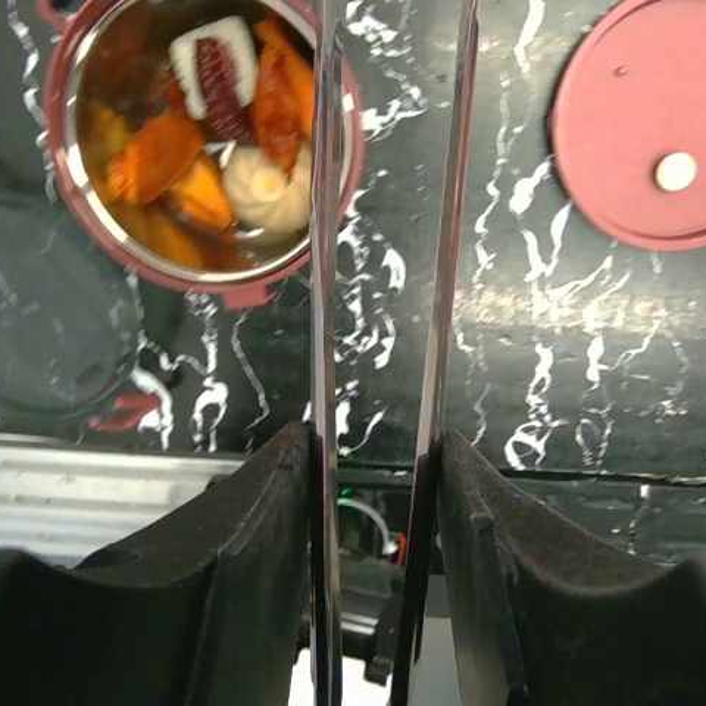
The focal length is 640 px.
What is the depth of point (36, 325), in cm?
41.6
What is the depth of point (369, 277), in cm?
40.3
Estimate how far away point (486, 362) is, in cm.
41.9
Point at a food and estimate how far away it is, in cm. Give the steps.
Position in the image: (271, 202)
Endpoints: (266, 155), (266, 230)
Size in pixels = 230 - 155 = 75 px
Actual size ≈ 4.2 cm
Depth = focal length * actual size / size in pixels = 640 * 4.2 / 75 = 35.8 cm
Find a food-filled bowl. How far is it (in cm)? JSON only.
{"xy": [209, 234], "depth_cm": 38.1}
